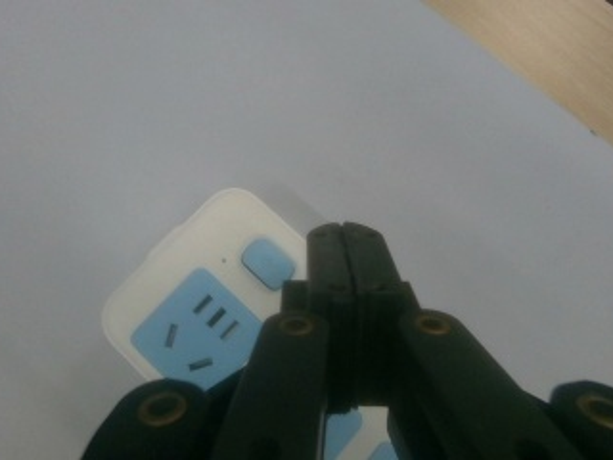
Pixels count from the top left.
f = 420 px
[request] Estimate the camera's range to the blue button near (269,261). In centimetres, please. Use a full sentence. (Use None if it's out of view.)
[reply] The distance between the camera and the blue button near (269,261) comes out to 15 cm.
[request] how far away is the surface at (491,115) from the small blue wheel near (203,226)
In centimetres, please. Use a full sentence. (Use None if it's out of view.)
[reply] None
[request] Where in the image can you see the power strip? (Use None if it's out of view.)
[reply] (186,317)
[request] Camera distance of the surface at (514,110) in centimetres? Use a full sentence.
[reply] Judging by eye, the surface at (514,110) is 20 cm from the camera.
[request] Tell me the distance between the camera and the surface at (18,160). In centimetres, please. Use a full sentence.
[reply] The surface at (18,160) is at a depth of 18 cm.
